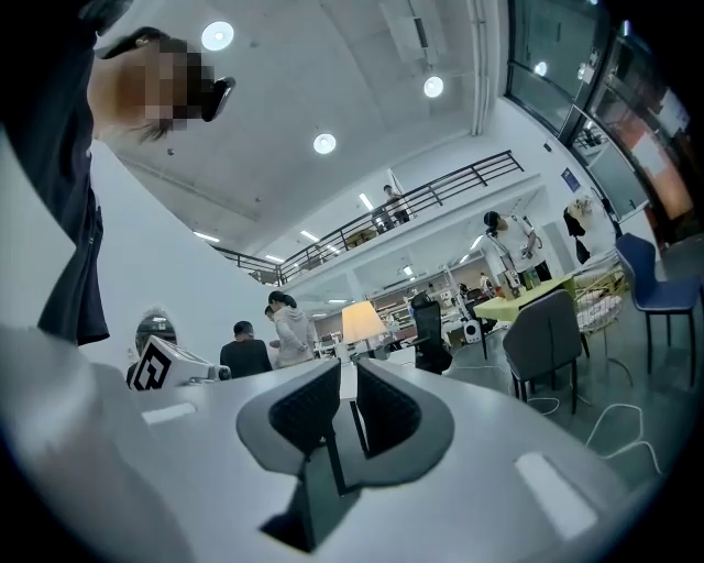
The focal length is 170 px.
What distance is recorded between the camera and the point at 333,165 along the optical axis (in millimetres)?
4627

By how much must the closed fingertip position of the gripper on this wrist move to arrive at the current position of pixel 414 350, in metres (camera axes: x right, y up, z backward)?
(0.430, -0.410, -0.862)

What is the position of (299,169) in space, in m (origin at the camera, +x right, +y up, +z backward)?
(-1.463, 3.301, -4.495)

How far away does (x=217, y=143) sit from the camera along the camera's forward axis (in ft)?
9.624

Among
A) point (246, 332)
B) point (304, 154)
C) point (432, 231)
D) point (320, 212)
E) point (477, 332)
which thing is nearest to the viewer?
point (246, 332)

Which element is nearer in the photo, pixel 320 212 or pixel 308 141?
pixel 308 141

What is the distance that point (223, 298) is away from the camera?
198.0 centimetres

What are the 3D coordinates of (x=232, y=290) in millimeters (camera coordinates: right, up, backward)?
(-1678, -196, -2156)

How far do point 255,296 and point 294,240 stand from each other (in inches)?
192.79

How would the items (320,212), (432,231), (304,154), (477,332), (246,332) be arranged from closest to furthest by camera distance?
(246,332) < (477,332) < (432,231) < (304,154) < (320,212)

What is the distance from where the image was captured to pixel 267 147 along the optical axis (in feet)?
11.757

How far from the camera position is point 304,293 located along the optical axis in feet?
15.512

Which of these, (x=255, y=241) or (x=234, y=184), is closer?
(x=234, y=184)

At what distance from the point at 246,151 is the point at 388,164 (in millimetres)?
3957

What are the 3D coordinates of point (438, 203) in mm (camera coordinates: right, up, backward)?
(2154, 1746, -3485)

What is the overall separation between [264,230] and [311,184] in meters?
2.568

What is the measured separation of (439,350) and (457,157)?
15.802 feet

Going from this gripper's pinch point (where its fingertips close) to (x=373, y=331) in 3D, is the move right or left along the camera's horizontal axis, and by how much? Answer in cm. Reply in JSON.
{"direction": "right", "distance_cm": 11.6}

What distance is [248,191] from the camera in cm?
460.1

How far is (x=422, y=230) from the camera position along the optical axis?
3372 millimetres

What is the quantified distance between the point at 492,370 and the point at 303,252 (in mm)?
4987

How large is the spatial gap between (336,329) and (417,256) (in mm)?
5378

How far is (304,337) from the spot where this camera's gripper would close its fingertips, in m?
1.596

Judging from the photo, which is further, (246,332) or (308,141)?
(308,141)

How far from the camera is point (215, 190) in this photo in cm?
409.0

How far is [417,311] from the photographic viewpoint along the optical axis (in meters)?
1.836

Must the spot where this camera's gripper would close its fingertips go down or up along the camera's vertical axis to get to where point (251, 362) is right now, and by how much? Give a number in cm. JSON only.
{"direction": "down", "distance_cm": 63.5}
